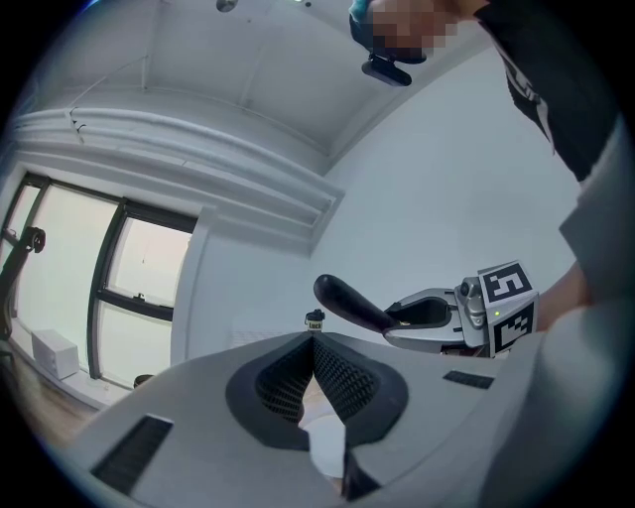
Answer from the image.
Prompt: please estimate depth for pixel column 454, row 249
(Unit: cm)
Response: Looks like 47.8 cm.

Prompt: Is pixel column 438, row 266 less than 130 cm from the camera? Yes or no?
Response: yes

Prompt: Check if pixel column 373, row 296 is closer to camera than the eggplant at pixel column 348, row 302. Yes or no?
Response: no

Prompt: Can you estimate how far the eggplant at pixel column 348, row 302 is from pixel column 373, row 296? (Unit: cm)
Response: Roughly 67.2 cm in a straight line.

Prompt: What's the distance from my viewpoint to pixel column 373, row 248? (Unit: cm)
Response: It's 85.2 cm away.

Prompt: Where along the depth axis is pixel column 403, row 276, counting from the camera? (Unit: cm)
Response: Its depth is about 65.5 cm.

